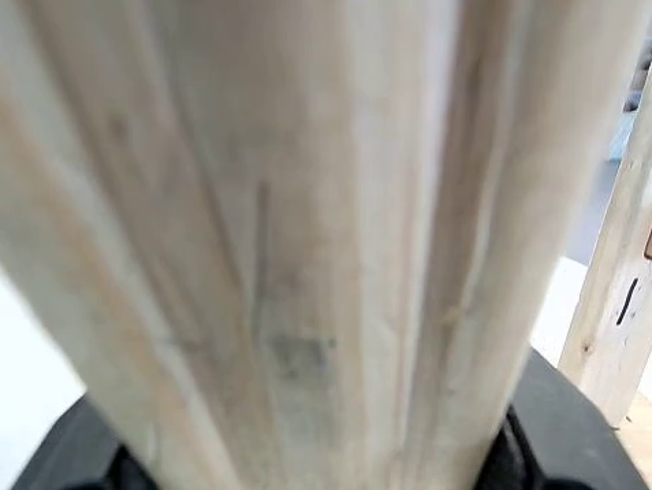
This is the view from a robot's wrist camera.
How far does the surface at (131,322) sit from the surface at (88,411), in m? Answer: 0.028 meters
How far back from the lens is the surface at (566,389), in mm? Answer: 64 millimeters
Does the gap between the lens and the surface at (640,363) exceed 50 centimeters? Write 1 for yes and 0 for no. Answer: 0
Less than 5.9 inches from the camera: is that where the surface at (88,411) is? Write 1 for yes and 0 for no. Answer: 1
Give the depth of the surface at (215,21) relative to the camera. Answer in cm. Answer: 3.5 centimeters
